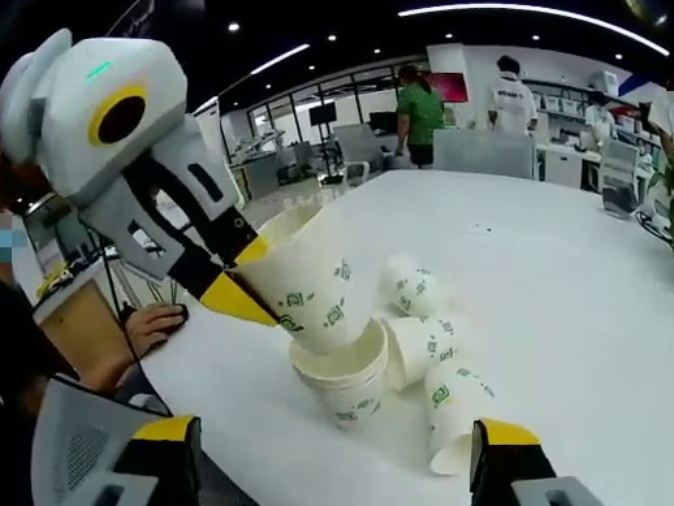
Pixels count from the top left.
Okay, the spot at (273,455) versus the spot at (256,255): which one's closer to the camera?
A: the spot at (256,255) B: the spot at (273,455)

A

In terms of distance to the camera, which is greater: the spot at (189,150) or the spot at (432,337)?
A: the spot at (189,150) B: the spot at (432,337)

B

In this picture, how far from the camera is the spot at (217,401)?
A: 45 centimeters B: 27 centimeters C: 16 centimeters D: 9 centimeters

B

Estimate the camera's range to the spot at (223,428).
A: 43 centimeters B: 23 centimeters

B

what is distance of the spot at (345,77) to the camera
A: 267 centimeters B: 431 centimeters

B

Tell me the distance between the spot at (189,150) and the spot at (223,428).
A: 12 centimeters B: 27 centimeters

B

